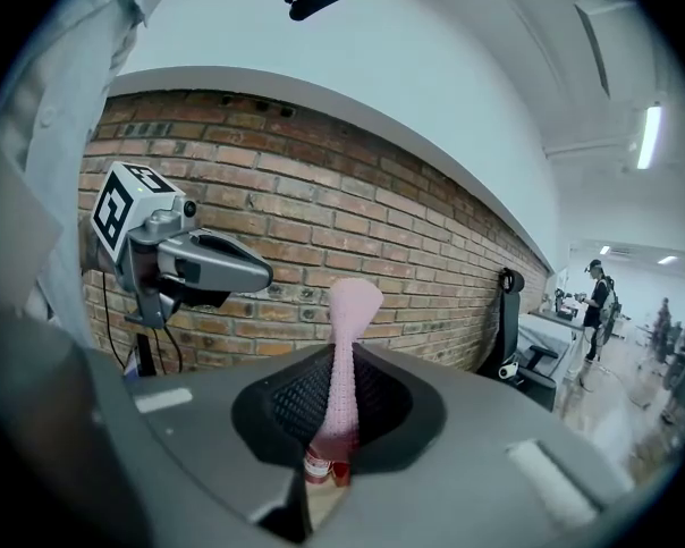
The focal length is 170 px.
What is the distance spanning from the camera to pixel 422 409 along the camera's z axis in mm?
43

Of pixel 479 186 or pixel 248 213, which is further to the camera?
pixel 479 186

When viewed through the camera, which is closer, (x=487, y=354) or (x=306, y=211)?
(x=306, y=211)

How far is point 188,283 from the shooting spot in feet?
0.407

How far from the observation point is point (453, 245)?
70.6cm

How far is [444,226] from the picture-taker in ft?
2.176

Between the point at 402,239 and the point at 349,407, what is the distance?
588 millimetres

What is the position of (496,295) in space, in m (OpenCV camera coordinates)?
(1.099, 0.173, 0.980)

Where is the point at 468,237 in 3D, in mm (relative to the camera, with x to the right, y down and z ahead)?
(649, -178, 745)

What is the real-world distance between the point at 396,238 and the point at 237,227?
1.659 feet

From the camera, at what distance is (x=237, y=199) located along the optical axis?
391 mm

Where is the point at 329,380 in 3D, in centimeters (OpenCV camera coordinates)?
(-0.8, 6.3, 9.2)

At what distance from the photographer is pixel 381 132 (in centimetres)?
41.7

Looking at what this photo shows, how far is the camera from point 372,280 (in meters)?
0.580

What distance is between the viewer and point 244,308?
450 mm

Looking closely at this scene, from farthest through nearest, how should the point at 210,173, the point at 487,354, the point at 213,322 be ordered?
the point at 487,354 → the point at 213,322 → the point at 210,173

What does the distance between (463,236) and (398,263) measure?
43.2cm

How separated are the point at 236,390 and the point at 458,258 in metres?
0.922

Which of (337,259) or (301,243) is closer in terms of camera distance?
(301,243)

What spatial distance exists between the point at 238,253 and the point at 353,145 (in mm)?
508

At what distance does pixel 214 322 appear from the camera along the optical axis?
1.399ft

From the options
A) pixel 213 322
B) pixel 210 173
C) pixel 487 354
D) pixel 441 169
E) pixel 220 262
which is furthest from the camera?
pixel 487 354

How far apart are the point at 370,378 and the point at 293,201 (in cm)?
47.0
